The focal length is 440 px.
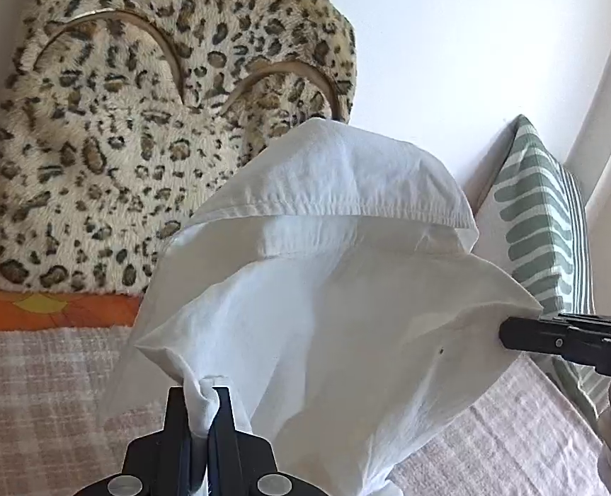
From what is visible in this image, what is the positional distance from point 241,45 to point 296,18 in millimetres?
66

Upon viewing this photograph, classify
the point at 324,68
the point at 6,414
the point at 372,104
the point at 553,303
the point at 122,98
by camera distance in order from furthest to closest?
the point at 553,303 → the point at 372,104 → the point at 324,68 → the point at 122,98 → the point at 6,414

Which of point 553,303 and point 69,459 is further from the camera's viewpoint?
point 553,303

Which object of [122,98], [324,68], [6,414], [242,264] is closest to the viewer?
[242,264]

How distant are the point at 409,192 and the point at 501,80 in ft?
2.236

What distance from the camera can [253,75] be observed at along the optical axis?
0.410 metres

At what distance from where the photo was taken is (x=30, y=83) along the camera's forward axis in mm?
285

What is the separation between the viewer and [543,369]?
0.736 metres

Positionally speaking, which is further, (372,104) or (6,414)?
(372,104)

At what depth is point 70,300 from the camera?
0.341m

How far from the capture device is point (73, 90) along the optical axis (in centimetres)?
31.3

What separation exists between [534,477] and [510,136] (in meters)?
0.620

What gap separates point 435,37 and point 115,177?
484 millimetres

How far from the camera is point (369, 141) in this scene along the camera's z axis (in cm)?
16.1

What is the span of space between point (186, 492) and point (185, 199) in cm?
35.9

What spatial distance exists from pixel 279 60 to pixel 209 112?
9.2cm

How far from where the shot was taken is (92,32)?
304 mm

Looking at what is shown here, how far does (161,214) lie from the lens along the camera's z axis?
391mm

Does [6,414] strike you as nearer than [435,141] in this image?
Yes

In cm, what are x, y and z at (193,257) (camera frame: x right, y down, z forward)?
(-3.9, 0.3, 15.0)

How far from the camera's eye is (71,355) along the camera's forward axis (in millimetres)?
289

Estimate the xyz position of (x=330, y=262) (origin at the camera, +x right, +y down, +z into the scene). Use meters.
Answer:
(0.010, 0.005, 0.171)

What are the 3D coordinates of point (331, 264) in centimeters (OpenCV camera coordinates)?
(1.0, 0.6, 17.1)
